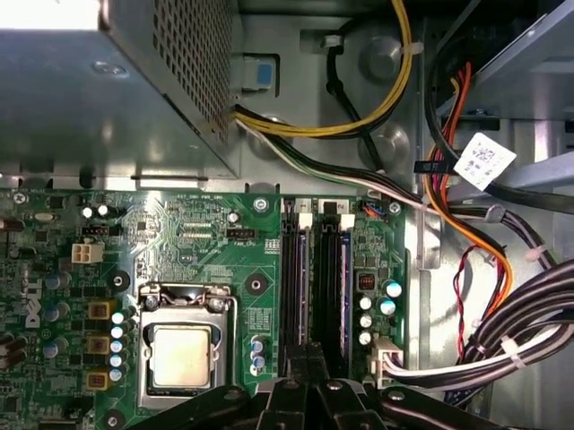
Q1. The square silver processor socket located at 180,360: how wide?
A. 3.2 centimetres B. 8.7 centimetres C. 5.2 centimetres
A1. A.

